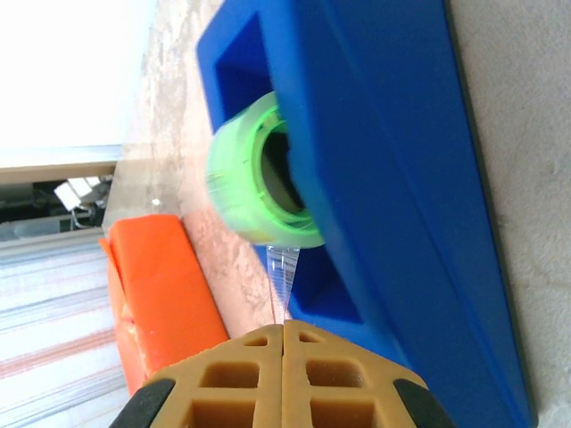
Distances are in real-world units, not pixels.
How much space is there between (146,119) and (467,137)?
0.40m

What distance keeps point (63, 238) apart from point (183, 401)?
94.2 cm

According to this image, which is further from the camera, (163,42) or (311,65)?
(163,42)

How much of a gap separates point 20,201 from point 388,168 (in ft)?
13.24

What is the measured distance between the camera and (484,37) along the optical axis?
0.358ft

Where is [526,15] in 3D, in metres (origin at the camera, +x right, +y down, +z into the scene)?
(0.070, -0.056, 0.100)

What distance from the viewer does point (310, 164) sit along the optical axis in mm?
82

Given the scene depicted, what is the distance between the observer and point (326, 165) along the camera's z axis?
0.08m

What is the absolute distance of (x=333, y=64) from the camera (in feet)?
0.28

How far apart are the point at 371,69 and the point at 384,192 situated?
0.03 meters

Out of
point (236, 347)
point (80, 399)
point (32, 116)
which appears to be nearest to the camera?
point (236, 347)

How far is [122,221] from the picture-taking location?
32.8 centimetres

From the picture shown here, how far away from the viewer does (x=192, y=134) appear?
0.31m

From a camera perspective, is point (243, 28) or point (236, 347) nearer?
point (236, 347)

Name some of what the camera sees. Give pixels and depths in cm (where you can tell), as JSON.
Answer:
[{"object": "blue tape dispenser", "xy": [401, 178], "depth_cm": 9.2}, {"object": "clear tape strip", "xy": [284, 272]}]

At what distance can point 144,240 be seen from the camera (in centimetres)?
32.6

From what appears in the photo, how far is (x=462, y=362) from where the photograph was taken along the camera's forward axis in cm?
9.7

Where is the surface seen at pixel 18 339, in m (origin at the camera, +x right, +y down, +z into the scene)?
(-0.569, 0.274, 0.748)
